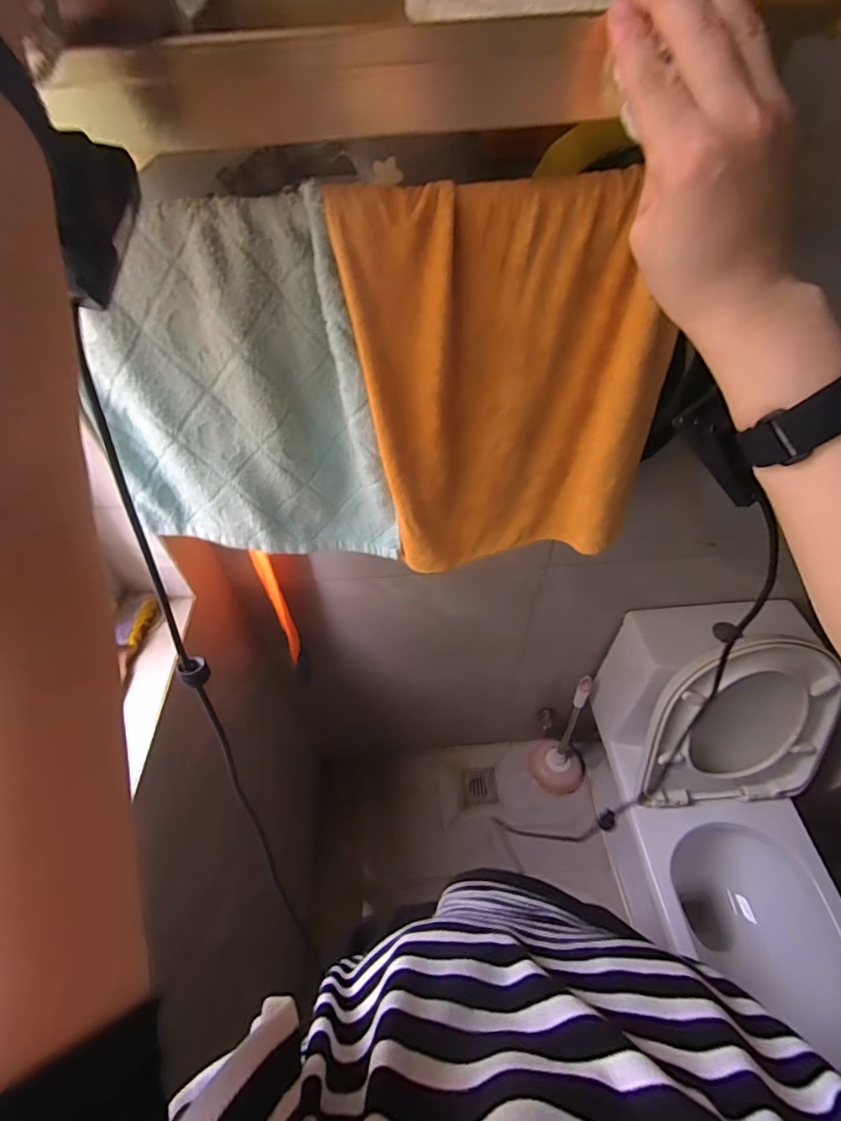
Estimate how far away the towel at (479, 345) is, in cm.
46.0
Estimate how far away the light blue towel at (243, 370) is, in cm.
46.7
